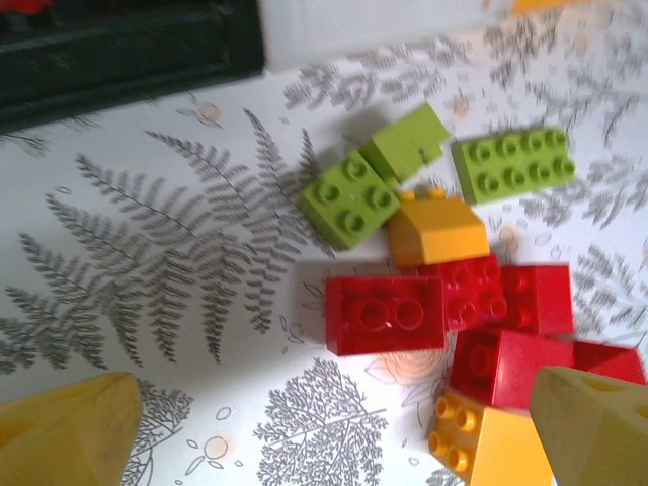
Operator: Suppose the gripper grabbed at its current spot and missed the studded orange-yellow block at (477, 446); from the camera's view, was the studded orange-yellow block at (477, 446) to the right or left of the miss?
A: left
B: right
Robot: B
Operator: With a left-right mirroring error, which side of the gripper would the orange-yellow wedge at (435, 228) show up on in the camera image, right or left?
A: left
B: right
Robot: A
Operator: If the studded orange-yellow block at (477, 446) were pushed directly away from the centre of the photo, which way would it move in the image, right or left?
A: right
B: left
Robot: A
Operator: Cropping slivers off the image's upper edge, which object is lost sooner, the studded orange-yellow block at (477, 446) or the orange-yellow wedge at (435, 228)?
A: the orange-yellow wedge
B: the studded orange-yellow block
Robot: A
